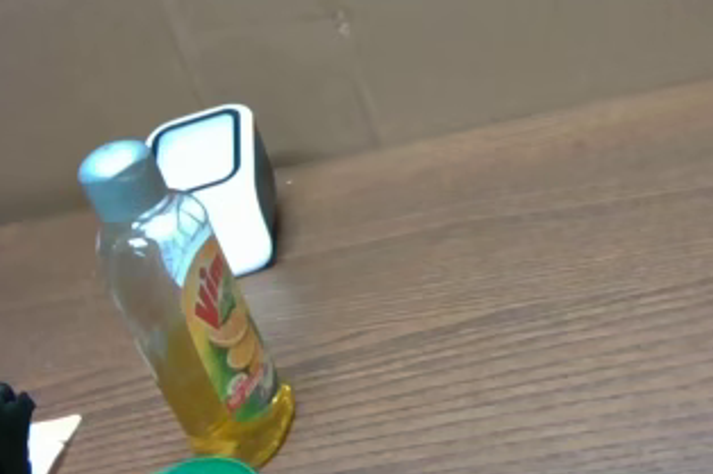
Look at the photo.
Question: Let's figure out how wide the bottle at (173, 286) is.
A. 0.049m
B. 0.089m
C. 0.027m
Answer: A. 0.049m

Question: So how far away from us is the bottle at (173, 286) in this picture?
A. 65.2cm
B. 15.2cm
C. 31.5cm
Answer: C. 31.5cm

